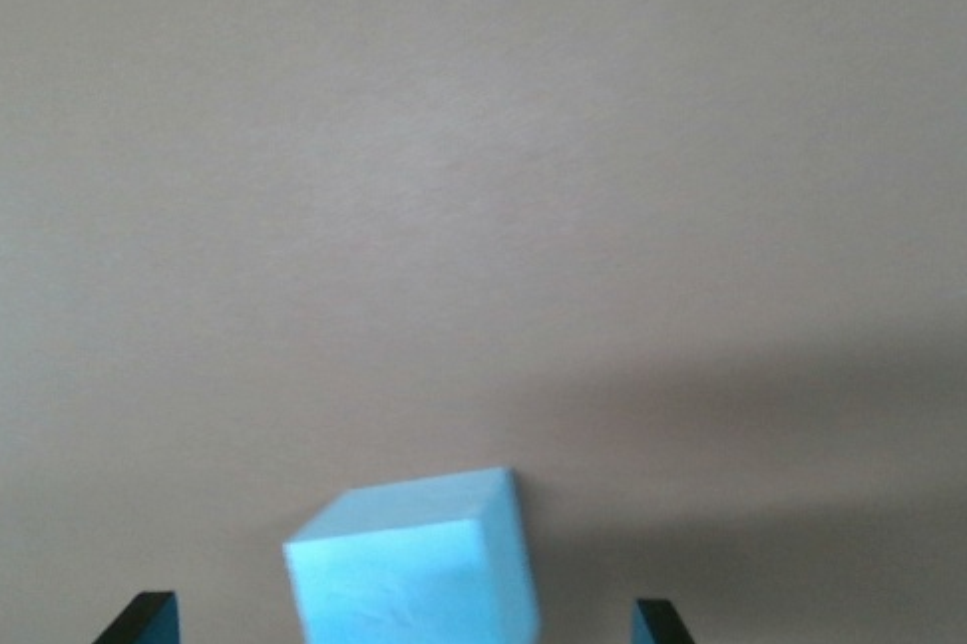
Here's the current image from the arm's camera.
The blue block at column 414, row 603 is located 7.0 centimeters from the end effector's fingertips.
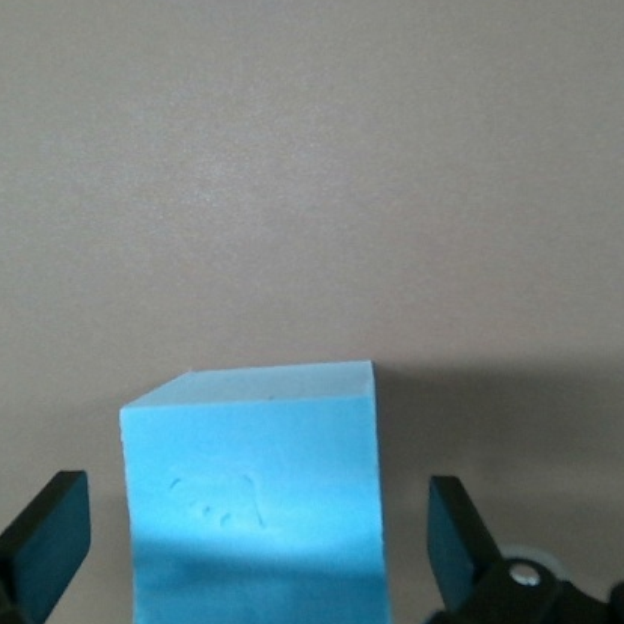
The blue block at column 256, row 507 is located 2.8 centimeters from the end effector's fingertips.
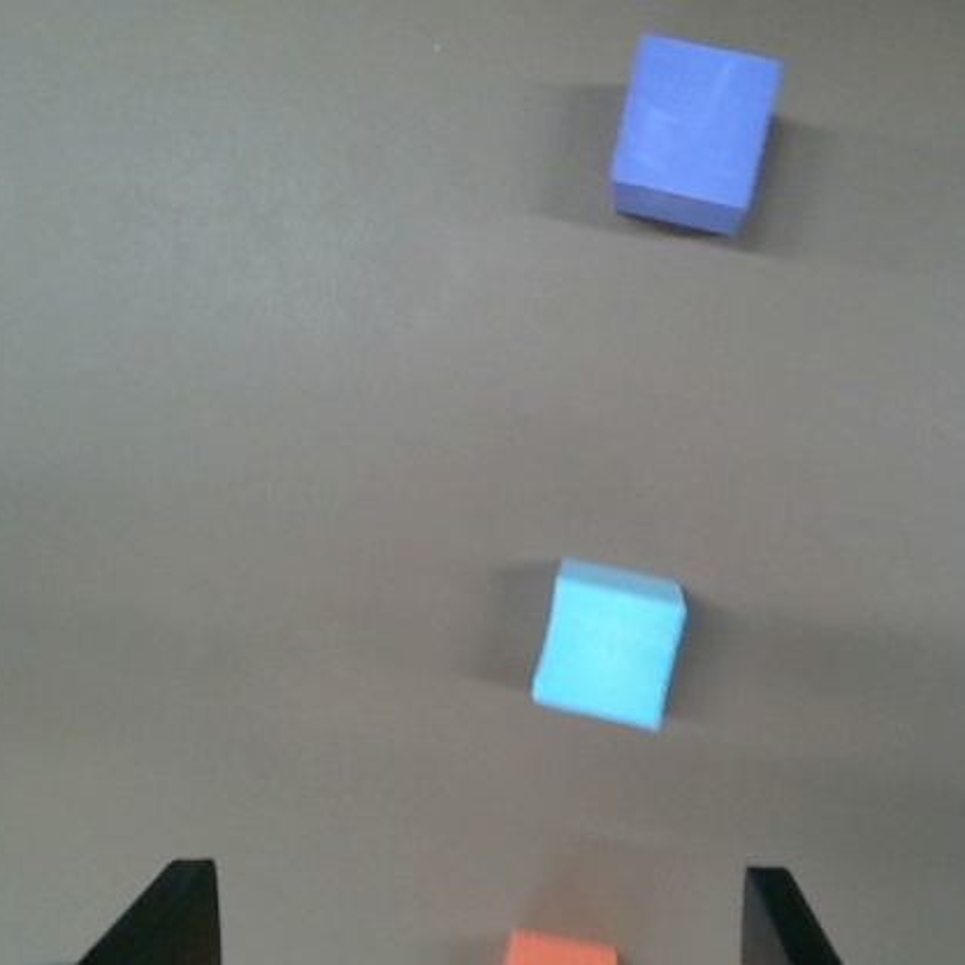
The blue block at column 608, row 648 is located 26.1 centimeters from the end effector's fingertips.
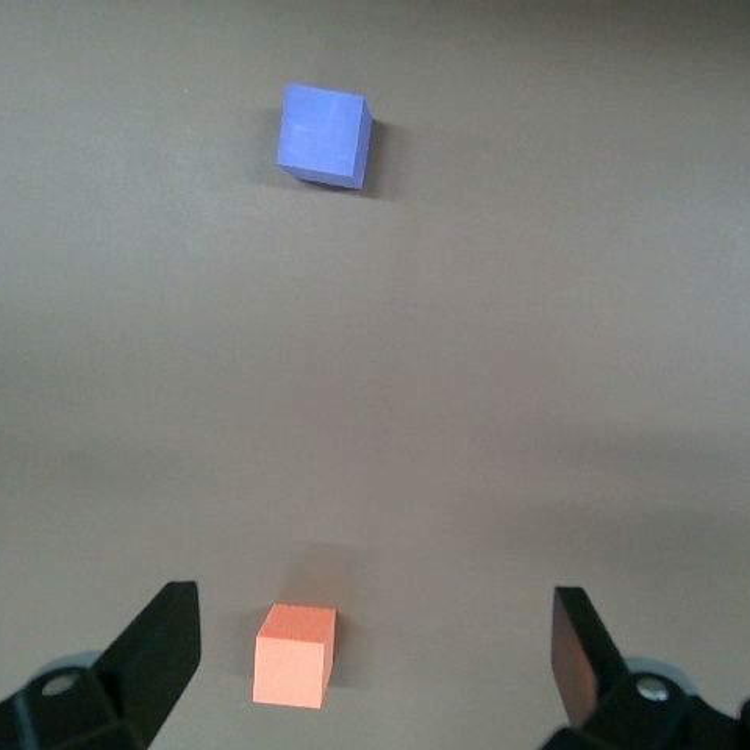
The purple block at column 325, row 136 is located 38.6 centimeters from the end effector's fingertips.
